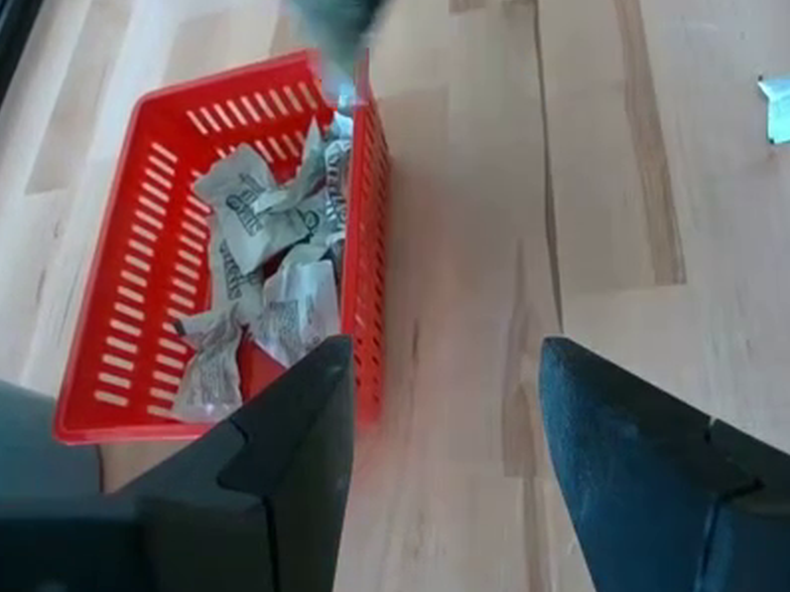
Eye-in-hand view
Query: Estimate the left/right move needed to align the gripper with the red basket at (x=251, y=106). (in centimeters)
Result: 7.2 centimeters to the left
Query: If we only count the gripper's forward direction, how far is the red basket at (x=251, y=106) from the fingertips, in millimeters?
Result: 188 millimeters
